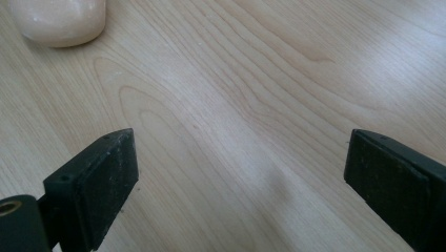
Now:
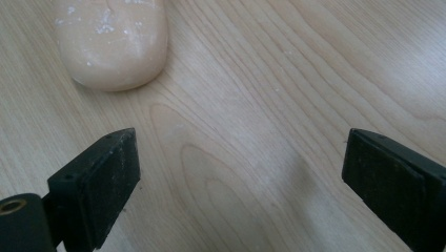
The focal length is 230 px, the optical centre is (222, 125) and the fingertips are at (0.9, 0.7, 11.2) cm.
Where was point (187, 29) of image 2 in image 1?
[126, 1]
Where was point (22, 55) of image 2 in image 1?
out of view
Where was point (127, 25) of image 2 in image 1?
out of view
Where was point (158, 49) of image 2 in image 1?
[95, 10]
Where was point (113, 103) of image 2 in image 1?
[61, 58]
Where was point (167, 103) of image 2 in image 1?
[108, 57]
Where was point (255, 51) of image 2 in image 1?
[182, 16]
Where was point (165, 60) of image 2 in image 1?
[105, 22]
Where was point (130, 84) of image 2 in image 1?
[74, 38]
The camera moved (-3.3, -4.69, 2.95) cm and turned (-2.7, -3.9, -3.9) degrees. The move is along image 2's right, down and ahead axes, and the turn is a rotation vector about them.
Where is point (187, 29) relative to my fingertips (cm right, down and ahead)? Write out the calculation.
In image 1: (126, 1)
Lens distortion: small
Corrected for the turn = (126, 1) rotated by (2.7, 3.9, 3.9) degrees = (150, -16)
Shift in y = -16 - 29 = -45 px
Pixels from centre = -16 - 125 = -141 px
Depth = (focal length * move down - pixels from centre * move ahead) / shift = (230 * (-4.69) - (-141) * 2.95) / (-45) = (-1078.7 - (-415.95)) / (-45) = -662.75 / (-45) = 14.7 cm
Right of the camera = (x - centre x) * depth / focal length = (187 - 222) * 14.7 / 230 = -2.2 cm
Down from the camera = (y - centre y) * depth / focal length = (29 - 125) * 14.7 / 230 = -6.1 cm
From the fingertips = (right, down, depth) - fingertips = (-2.2, -6.1, 14.7) - (0.9, 0.7, 11.2) = (-3.1, -6.8, 3.5) cm
Would closing now pinch that exact spot? no
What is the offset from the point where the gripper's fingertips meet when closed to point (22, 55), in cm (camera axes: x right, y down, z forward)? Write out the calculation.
In image 1: out of view, so can't triangulate
Depth by eye: about 13.5 cm
Right of the camera: about -11.9 cm
Down from the camera: about -4.2 cm
From the fingertips = (right, down, depth) - fingertips = (-11.9, -4.2, 13.5) - (0.9, 0.7, 11.2) = (-12.8, -4.9, 2.3) cm
Would closing now pinch that exact spot? no
